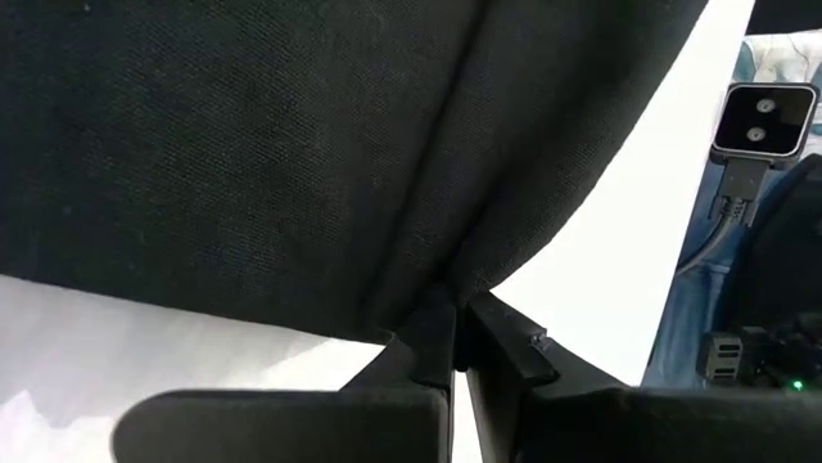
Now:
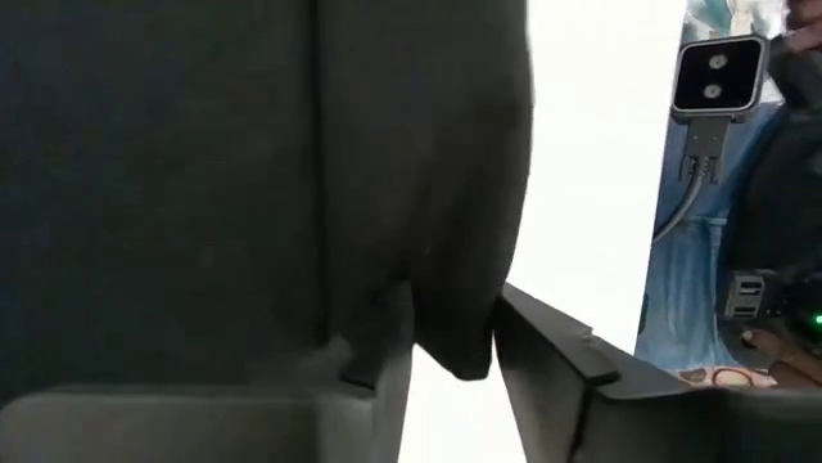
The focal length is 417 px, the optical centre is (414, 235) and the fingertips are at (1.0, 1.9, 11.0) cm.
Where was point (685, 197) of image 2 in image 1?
[712, 236]
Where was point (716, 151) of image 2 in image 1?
[750, 194]
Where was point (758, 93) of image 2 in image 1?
[803, 142]
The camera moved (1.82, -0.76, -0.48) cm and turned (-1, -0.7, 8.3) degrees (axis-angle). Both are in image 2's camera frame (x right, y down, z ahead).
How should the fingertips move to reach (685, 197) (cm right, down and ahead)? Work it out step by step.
In image 1: (712, 236)
Lens distortion: small
Without the rotation = (712, 236) rotated by (1, 0.7, -8.3) degrees = (717, 185)
Parallax in x = 717 − 685 = 32 px
Pixels from centre = 717 − 414 = 303 px
Depth = (focal length × move right − pixels from centre × move ahead) / parallax = (417 × 1.82 − 303 × (-0.48)) / 32 = (758.94 − (-145.44)) / 32 = 904.38 / 32 = 28.3 cm
Right of the camera ≈ 18.6 cm
Down from the camera ≈ -2.6 cm
From the fingertips = (right, down, depth) − fingertips = (18.6, -2.6, 28.3) − (1.0, 1.9, 11.0) = (17.6, -4.5, 17.3) cm
Would closing now pinch that exact spot? no
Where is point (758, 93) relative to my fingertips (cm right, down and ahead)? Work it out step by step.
In image 1: (803, 142)
Lens distortion: small
Without the rotation = (803, 142) rotated by (1, 0.7, -8.3) degrees = (796, 77)
Parallax in x = 796 − 758 = 38 px
Pixels from centre = 796 − 414 = 382 px
Depth = (focal length × move right − pixels from centre × move ahead) / parallax = (417 × 1.82 − 382 × (-0.48)) / 38 = (758.94 − (-183.36)) / 38 = 942.3 / 38 = 24.8 cm
Right of the camera ≈ 20.7 cm
Down from the camera ≈ -8.6 cm
From the fingertips = (right, down, depth) − fingertips = (20.7, -8.6, 24.8) − (1.0, 1.9, 11.0) = (19.7, -10.5, 13.8) cm
Would closing now pinch that exact spot? no
